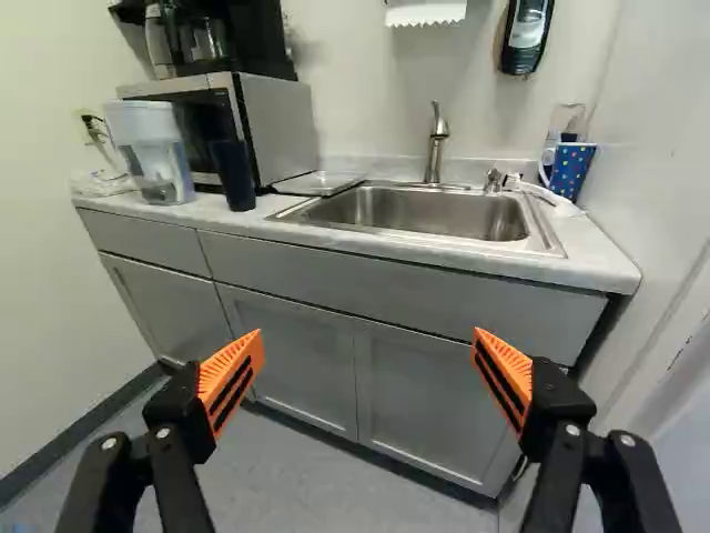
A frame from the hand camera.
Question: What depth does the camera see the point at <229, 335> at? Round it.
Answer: The depth is 90 cm.

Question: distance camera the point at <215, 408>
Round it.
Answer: About 12 cm.

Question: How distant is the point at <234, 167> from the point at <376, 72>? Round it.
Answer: About 63 cm, straight-line.

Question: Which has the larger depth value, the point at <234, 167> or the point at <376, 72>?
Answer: That's the point at <376, 72>.

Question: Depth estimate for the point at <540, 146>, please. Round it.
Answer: That's 84 cm.

